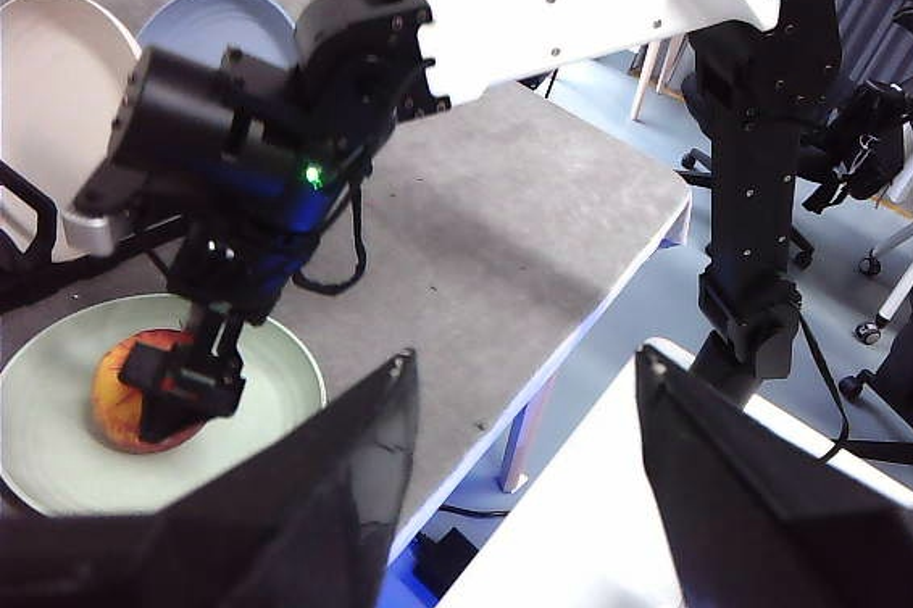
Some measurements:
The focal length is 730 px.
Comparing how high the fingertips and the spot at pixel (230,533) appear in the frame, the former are higher.
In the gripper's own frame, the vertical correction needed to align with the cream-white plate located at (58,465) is 0.225 meters down.
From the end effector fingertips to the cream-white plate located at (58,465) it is 0.445 meters.
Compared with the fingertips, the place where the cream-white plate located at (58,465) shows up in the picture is lower.
